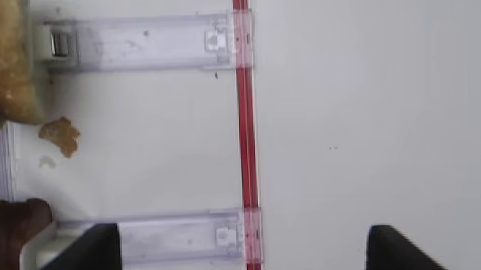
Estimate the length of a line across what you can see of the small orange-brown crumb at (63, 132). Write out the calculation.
True size ~ 1.9 cm
Opposite edges: (54, 144), (71, 122)
Size in pixels = sqrt((71 - 54)**2 + (144 - 122)**2) = 28 px
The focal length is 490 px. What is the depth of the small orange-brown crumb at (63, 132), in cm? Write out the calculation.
Distance from the camera = focal length * true size / size in pixels = 490 * 1.9 / 28 = 33.2 cm
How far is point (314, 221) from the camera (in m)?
0.34
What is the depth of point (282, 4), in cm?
32.5
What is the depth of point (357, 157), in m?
0.33
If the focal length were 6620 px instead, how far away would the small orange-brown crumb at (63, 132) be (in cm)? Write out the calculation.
Distance from the camera = focal length * true size / size in pixels = 6620 * 1.9 / 28 = 449.2 cm
